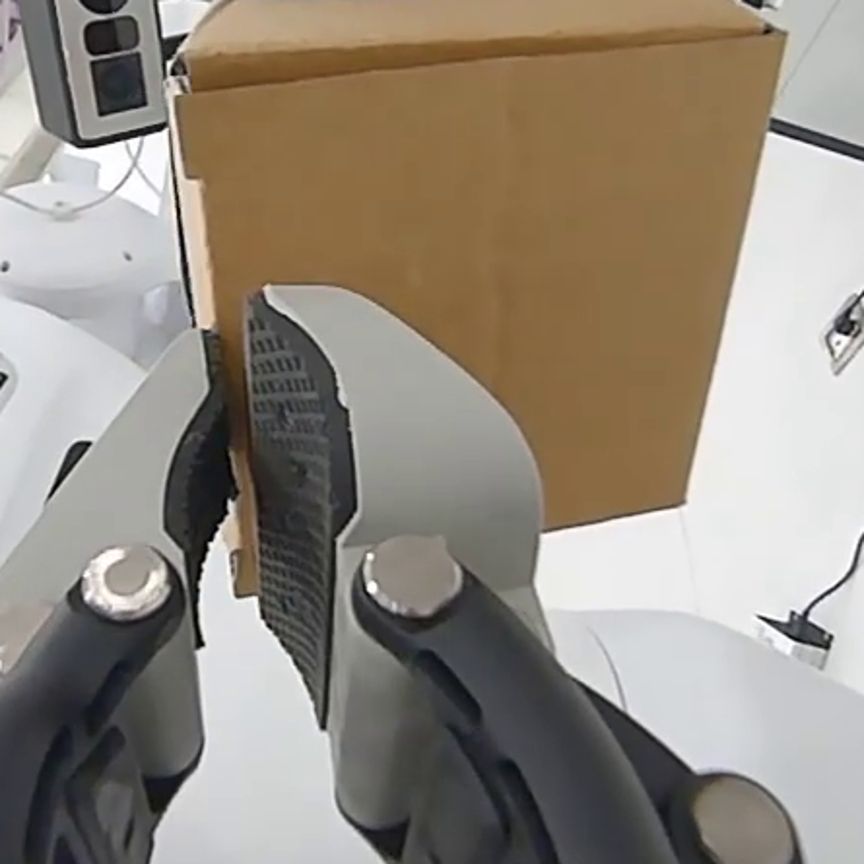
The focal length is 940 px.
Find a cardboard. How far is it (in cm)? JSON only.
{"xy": [531, 169], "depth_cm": 13.5}
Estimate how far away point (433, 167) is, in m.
0.13
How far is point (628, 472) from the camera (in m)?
0.16
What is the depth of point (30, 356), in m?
0.40
